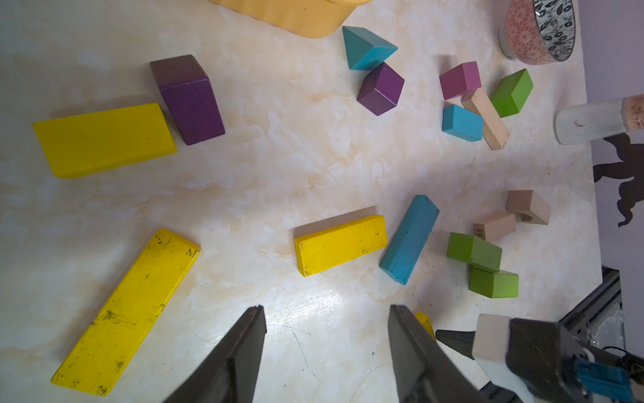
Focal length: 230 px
If the short yellow bar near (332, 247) were pushed straight toward the long yellow block near (90, 370), which way would it move from the camera's view, right or left? Return JSON. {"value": "left"}
If the long yellow block near (90, 370) were pushed straight away from the short yellow bar, which way would it move from the camera's view, right or left? Return JSON. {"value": "left"}
